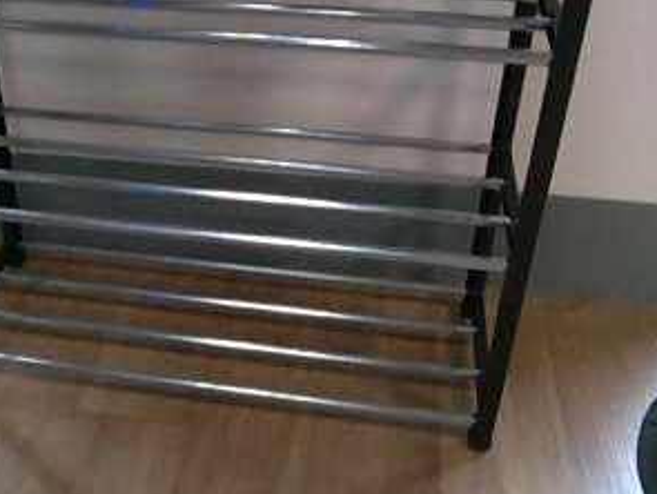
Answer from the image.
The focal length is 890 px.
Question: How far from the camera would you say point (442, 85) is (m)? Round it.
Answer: 0.86 metres

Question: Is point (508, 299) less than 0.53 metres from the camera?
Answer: No

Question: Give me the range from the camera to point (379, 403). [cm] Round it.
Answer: 85 centimetres

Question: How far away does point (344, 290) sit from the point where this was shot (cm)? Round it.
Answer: 97 centimetres

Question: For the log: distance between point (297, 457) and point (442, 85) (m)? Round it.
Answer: 0.37 metres

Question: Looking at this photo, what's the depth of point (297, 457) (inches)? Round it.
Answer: 31 inches

